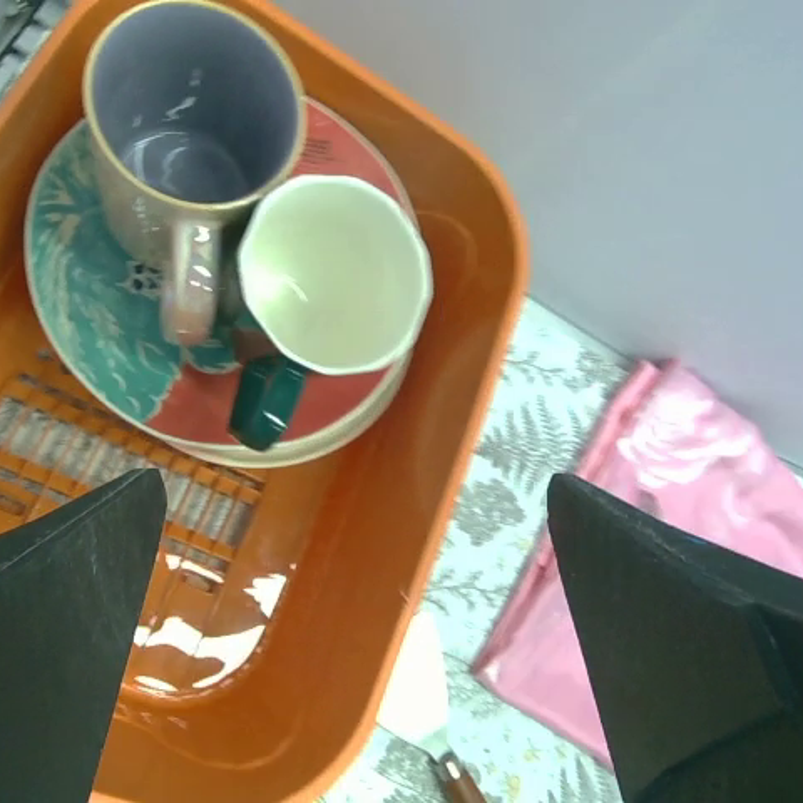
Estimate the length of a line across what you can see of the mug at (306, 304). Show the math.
Physical size ~ 7.3 cm
Edge pixels: (250, 222), (354, 374)
Apparent size = sqrt((354 - 250)**2 + (374 - 222)**2) = 184 px
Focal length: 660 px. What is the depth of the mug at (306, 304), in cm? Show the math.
Depth = focal length * physical size / apparent size = 660 * 7.3 / 184 = 26.2 cm
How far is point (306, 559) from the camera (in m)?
0.448
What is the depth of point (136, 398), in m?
0.337
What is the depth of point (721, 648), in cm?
7.8
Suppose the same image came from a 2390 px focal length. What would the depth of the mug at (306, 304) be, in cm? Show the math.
Depth = focal length * physical size / apparent size = 2390 * 7.3 / 184 = 94.8 cm
